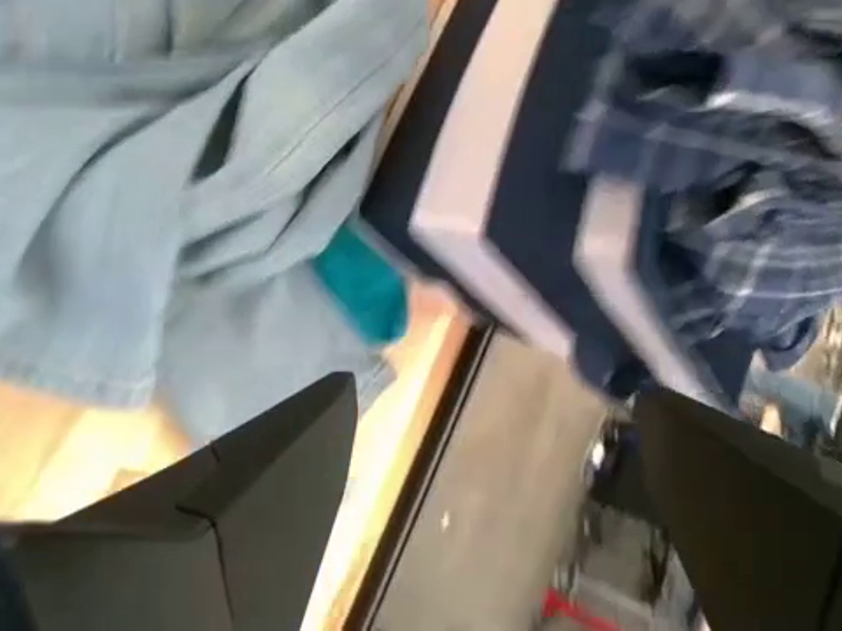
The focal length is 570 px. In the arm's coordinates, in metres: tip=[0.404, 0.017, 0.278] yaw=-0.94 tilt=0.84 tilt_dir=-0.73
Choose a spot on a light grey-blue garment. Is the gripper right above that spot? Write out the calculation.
Light grey-blue garment: pixel (86, 263)
Where the gripper would land: (111, 293)
Error right in the picture ≈ -0.006 m
Error up in the picture ≈ 0.012 m
Picture right, in the arm's axes = (cos(yaw), sin(yaw)) = (cos(-0.94), sin(-0.94)) = (0.590, -0.808)
Picture up, in the arm's axes = (-sin(yaw), cos(yaw)) = (0.808, 0.590)
Move = error right × picture right + error up × picture up = -0.006 × (0.590, -0.808) + 0.012 × (0.808, 0.590) = (0.006, 0.012) m
Target = tip + move = (0.404, 0.017) + (0.006, 0.012) = (0.410, 0.029) m
Distance to move = √(0.006² + 0.012²) = 0.013 m
Lined up (within 0.02 m)? 0.013 < 0.02, so yes
